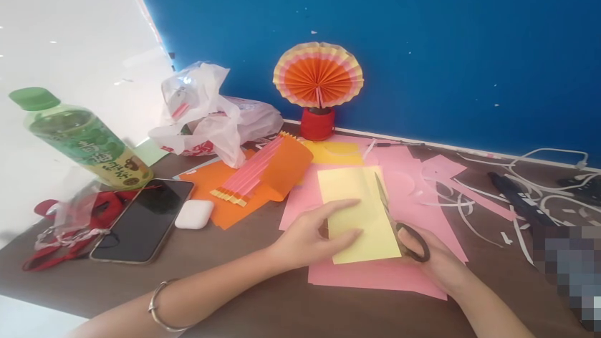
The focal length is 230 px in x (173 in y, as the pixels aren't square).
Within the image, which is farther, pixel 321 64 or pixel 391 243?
pixel 321 64

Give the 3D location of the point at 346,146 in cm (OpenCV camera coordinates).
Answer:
(9.7, -6.3, 48.0)

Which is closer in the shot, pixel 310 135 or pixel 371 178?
pixel 371 178

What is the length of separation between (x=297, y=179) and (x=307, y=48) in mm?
267

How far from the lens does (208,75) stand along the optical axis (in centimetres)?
28.7

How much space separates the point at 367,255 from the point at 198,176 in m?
0.315

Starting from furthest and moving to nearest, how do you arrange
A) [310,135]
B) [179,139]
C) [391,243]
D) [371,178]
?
[310,135]
[179,139]
[371,178]
[391,243]

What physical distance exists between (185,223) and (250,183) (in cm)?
11.8

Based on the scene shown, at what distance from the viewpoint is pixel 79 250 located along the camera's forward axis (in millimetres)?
315

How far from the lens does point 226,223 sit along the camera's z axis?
1.157 feet

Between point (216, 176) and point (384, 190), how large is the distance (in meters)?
0.281

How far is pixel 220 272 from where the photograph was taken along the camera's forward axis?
254 mm

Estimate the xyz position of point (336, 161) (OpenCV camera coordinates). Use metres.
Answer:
(0.070, -0.019, 0.444)

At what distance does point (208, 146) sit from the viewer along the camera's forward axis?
0.432 m

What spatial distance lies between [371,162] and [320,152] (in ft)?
0.346

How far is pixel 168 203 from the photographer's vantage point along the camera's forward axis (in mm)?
472

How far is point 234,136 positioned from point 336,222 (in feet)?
0.750

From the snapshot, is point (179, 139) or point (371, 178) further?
point (179, 139)

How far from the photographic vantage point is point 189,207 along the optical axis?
1.141 ft

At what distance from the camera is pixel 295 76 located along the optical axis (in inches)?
13.81

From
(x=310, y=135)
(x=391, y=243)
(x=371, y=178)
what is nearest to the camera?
(x=391, y=243)

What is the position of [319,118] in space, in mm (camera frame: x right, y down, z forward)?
(39, -134, 446)

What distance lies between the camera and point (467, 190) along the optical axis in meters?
0.418
